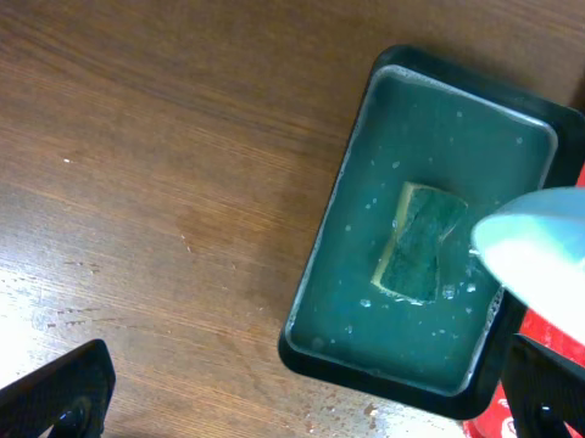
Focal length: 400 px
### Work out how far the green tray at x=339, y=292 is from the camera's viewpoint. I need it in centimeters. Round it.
Approximately 34 cm.

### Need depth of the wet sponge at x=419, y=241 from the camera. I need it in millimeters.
328 mm, roughly.

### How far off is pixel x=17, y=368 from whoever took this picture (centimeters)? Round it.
35 cm.

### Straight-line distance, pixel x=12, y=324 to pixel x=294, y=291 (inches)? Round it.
That's roughly 10 in.

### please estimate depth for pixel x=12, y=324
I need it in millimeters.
Pixel x=12, y=324 sits about 346 mm away.

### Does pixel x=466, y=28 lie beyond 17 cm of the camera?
Yes.

